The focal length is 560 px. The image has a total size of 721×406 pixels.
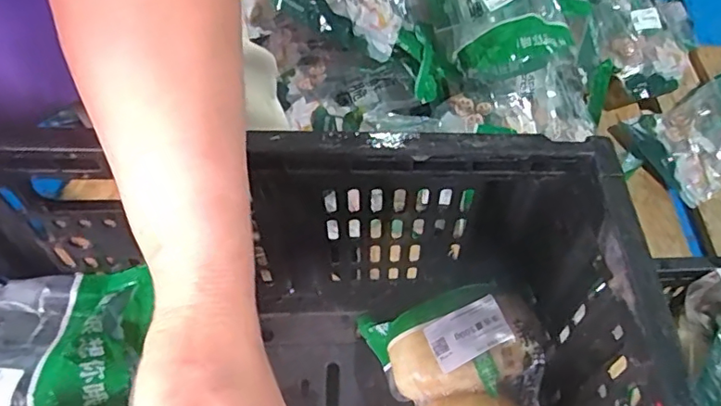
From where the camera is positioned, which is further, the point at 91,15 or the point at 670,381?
the point at 91,15

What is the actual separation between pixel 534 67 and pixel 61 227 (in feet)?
2.135

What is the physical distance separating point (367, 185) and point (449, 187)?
53 millimetres

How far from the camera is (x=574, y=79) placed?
96.2 cm

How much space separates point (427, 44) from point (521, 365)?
59.0cm

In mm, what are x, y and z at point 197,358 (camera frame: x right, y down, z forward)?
(-63, 61, 225)

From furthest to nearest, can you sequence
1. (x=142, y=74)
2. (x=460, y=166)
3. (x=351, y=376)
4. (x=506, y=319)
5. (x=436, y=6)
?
(x=436, y=6) → (x=351, y=376) → (x=506, y=319) → (x=460, y=166) → (x=142, y=74)

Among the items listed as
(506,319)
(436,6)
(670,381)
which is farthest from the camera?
(436,6)

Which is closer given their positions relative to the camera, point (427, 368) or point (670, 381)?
point (670, 381)

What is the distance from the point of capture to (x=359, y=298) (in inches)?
18.81

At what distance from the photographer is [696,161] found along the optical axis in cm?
90.3

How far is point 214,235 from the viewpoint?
0.839ft

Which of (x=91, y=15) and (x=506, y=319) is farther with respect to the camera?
(x=506, y=319)

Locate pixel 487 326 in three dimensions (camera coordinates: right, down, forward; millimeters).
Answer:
(95, 92, 402)

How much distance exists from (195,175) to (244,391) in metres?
0.100

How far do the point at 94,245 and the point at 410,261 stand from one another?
22.2 cm

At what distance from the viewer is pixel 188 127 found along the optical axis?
0.891 ft

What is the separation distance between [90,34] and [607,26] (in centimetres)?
97.1

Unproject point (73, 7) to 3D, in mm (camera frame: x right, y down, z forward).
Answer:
(-136, -93, 290)

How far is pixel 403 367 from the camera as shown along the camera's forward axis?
1.389 feet

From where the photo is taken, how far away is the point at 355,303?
48.4 centimetres

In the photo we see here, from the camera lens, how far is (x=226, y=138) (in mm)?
281

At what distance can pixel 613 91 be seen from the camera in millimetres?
994
